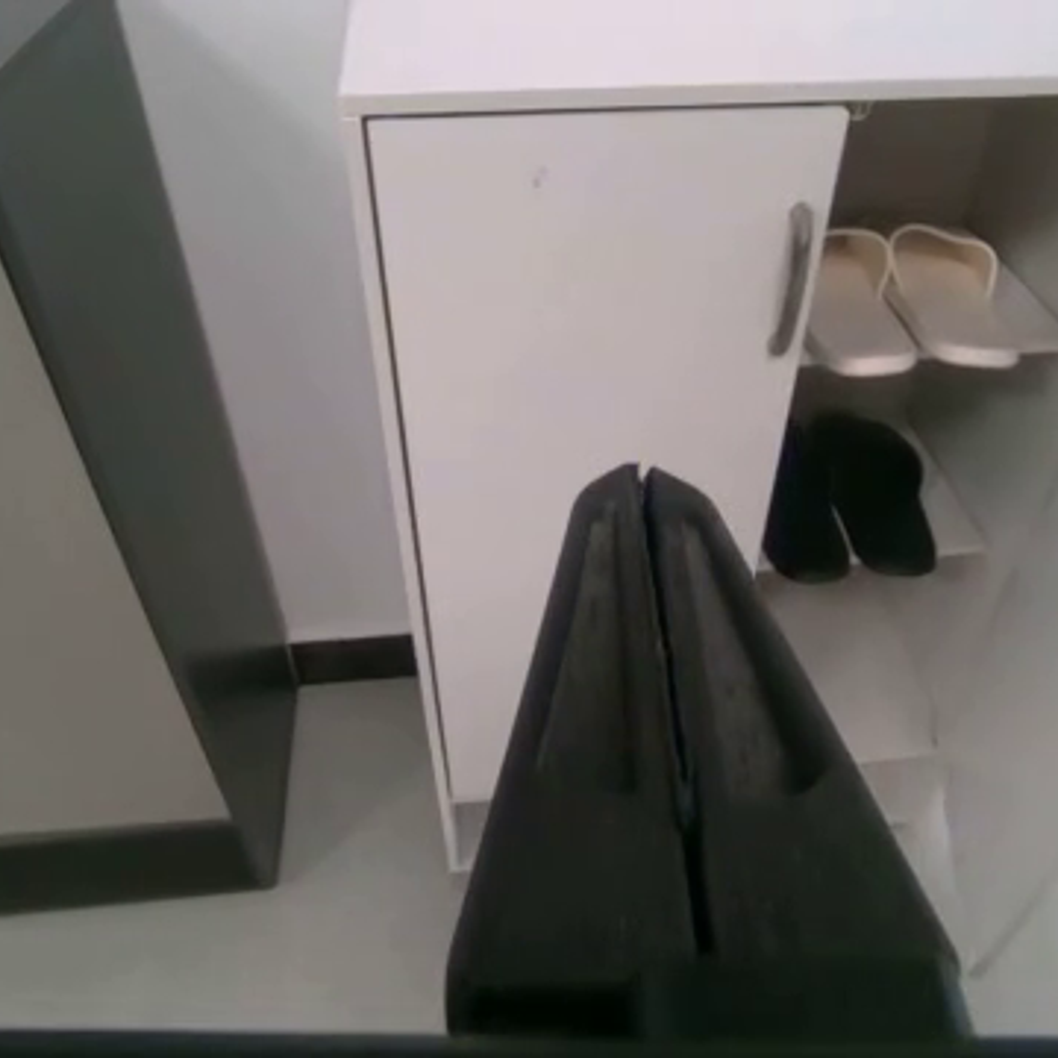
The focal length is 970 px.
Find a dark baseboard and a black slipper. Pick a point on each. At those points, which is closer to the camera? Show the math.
Dark baseboard: at (327, 659), depth: about 117.2 cm
Black slipper: at (877, 471), depth: about 89.1 cm
Depths: 89.1 < 117.2
Closer to the camera: black slipper
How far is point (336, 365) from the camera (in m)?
0.90
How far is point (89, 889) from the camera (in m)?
0.96
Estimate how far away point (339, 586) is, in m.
1.10
